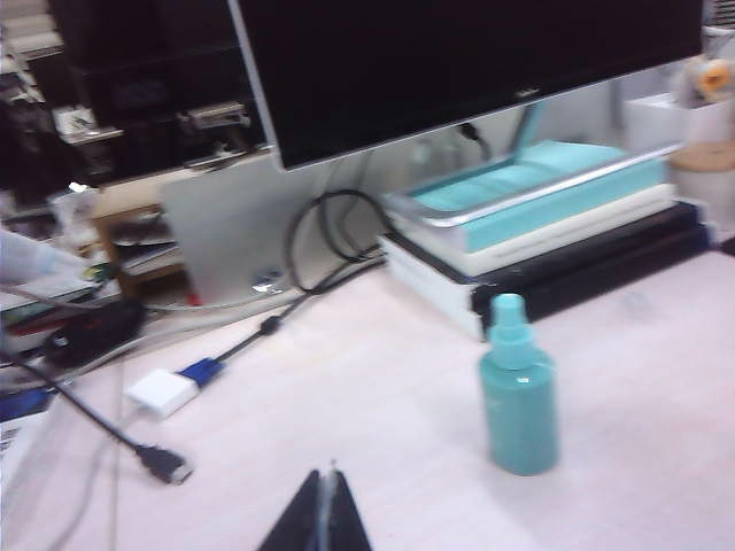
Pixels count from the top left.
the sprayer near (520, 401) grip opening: 1.7 inches
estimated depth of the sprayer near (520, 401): 12.2 inches
